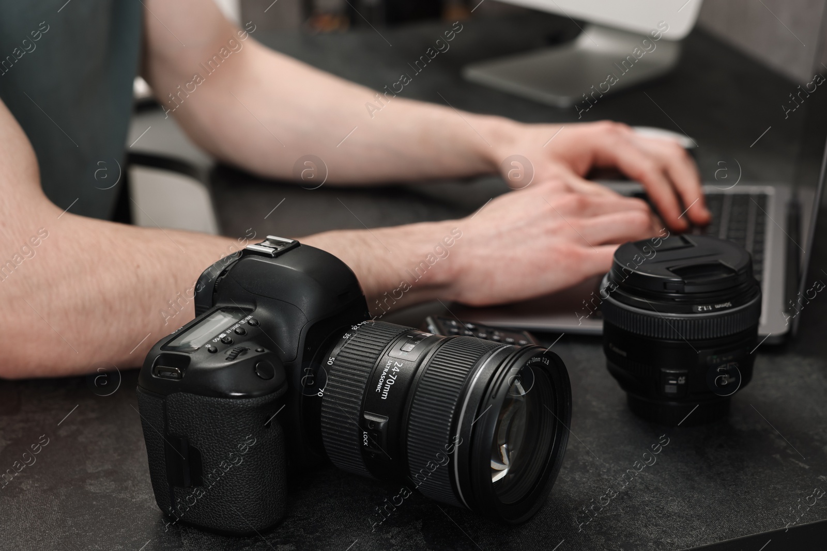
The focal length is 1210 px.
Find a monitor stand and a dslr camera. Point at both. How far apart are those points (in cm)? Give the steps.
Monitor stand: at (578, 67), depth: about 111.2 cm
Dslr camera: at (339, 397), depth: about 55.6 cm
Offset in the image plane: about 30.9 cm
Depth offset = 111.2 - 55.6 = 55.6 cm
Straight-line distance = sqrt(offset in the image plane^2 + depth offset^2) = sqrt(30.9^2 + 55.6^2) = 63.6 cm
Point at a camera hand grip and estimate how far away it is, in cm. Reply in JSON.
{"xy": [216, 459], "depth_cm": 52.8}
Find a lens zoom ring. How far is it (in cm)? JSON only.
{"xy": [439, 414], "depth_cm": 53.1}
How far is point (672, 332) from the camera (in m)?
0.57
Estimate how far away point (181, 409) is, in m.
0.52
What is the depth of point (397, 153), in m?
0.89
